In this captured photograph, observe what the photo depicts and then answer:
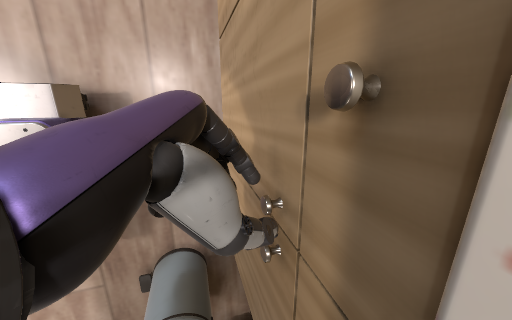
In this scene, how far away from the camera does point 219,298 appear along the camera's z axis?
44.98 inches

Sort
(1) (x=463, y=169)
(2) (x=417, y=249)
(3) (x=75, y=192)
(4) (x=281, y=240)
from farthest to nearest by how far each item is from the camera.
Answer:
(4) (x=281, y=240) > (2) (x=417, y=249) > (1) (x=463, y=169) > (3) (x=75, y=192)

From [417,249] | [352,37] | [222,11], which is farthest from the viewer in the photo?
[222,11]

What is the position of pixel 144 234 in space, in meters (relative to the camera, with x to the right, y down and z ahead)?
(-0.500, 0.334, 0.923)

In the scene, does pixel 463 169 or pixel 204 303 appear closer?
pixel 463 169

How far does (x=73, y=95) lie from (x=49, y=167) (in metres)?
0.740

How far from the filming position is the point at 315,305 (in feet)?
0.781

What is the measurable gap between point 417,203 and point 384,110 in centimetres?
6.0

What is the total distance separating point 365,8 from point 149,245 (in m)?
1.098

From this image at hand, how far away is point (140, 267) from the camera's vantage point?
3.142 ft

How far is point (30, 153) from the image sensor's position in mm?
74

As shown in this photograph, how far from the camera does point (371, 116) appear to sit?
0.468ft

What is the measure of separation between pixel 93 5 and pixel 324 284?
990mm

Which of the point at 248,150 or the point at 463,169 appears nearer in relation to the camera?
the point at 463,169

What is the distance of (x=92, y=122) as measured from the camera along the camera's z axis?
9.8 cm

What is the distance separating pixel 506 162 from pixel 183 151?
0.450ft

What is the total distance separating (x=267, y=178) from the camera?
36.0 centimetres

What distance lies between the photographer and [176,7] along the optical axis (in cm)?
74.2

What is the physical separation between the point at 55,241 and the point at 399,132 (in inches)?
6.70

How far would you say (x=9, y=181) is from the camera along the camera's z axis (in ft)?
0.217

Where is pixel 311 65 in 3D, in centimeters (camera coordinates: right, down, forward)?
(5.7, -9.7, 21.2)

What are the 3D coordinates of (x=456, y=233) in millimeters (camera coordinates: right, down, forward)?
(98, 36, 101)
